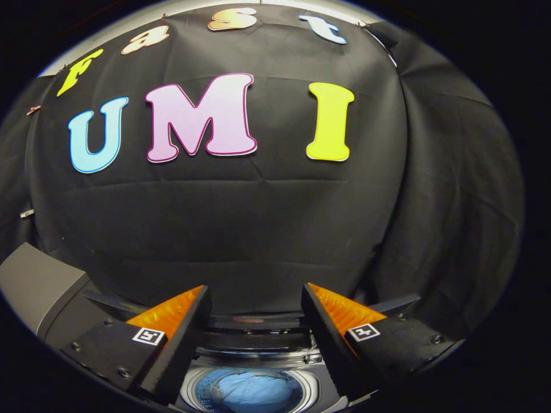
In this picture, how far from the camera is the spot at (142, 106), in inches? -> 16.2 inches
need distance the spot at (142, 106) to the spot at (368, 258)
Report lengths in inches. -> 43.4 inches
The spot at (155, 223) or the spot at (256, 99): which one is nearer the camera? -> The spot at (256, 99)
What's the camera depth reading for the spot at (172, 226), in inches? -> 22.2 inches
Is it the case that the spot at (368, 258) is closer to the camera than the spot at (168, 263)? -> Nope
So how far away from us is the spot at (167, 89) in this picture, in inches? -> 16.1 inches
